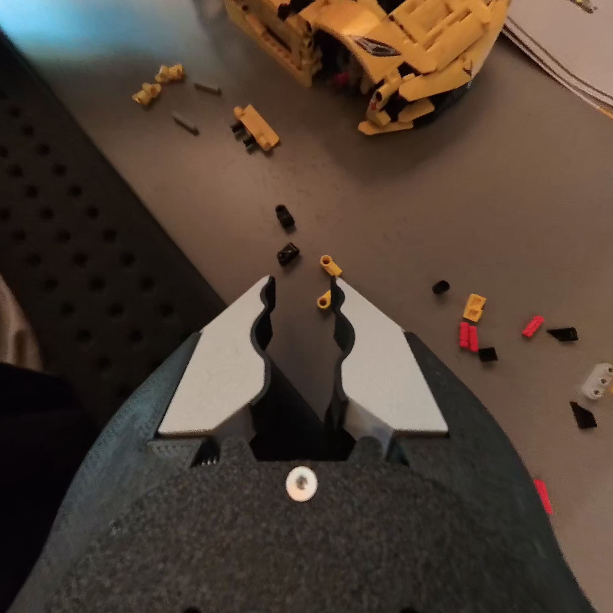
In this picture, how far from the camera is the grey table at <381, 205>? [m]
0.181 metres
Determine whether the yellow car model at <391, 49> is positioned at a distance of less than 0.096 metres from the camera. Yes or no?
no
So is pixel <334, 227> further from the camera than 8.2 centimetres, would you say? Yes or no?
yes
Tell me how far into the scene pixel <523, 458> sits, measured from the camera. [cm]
14.7 centimetres
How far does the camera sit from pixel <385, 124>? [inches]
6.7 inches
